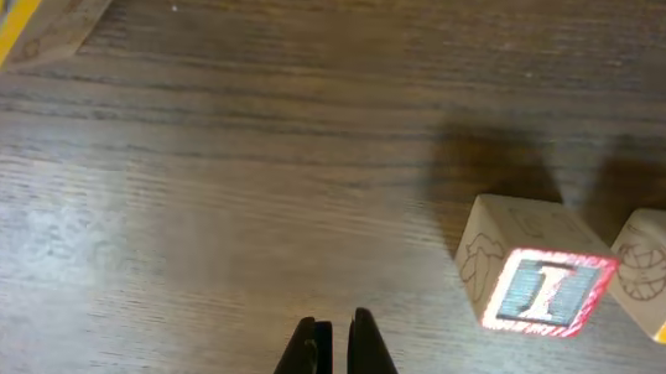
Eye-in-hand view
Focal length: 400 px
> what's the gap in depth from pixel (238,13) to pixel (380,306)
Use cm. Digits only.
4.5
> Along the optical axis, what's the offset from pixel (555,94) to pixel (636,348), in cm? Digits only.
4.3
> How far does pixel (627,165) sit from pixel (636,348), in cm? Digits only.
8.5
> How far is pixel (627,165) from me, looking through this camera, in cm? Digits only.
12.7
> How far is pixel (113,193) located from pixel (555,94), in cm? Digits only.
14.3
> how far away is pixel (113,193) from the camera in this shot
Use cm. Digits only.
13.5
